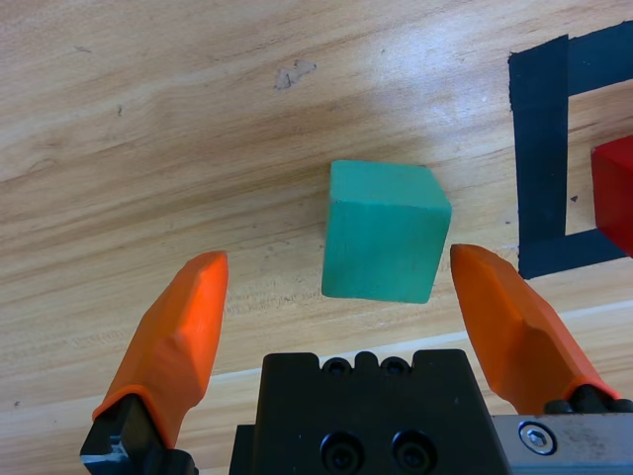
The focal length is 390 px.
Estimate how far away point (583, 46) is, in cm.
13.6
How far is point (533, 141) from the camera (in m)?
0.154
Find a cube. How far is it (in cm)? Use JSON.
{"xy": [385, 233], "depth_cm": 13.2}
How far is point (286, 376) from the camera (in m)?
0.075
